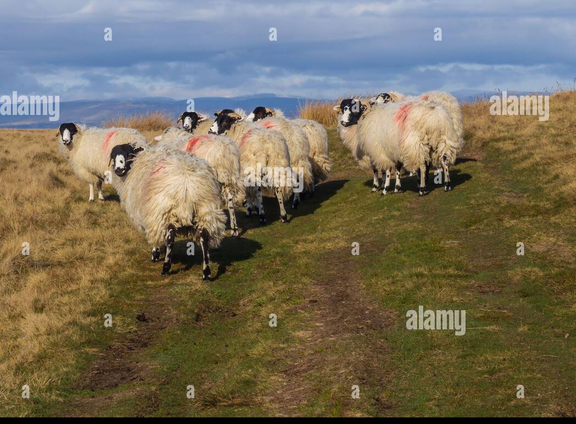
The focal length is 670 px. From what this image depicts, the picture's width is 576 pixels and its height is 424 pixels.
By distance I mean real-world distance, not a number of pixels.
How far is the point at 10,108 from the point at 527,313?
2010cm

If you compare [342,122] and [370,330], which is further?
[342,122]

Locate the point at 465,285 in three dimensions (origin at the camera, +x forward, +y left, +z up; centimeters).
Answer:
(1118, -295, -122)

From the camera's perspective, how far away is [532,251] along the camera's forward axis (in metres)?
12.6

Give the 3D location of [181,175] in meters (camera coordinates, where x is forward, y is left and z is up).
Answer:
(12.56, 2.01, 0.70)

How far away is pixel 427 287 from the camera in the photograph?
1104 centimetres

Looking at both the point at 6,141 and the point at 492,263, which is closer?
the point at 492,263

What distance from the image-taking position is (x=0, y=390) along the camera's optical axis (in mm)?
8181

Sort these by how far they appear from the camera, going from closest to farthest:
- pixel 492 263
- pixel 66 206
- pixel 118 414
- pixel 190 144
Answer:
1. pixel 118 414
2. pixel 492 263
3. pixel 190 144
4. pixel 66 206

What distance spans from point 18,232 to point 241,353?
363 inches

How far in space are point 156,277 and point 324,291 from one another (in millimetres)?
3589

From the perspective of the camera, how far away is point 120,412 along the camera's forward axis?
7.64 meters

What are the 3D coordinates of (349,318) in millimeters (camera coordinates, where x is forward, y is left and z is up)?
(10334, -953, -1644)

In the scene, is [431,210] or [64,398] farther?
[431,210]

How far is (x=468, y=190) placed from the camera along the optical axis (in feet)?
59.2

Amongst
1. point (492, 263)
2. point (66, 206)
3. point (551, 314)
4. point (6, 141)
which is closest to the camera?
point (551, 314)

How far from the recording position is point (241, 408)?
7582 mm

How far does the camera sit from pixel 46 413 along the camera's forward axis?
7.70 m

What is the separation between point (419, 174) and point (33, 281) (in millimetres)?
12045

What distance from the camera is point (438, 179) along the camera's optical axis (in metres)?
19.2

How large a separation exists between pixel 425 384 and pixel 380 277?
4218 millimetres

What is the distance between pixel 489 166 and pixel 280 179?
24.2 ft

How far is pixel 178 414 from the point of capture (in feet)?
24.8
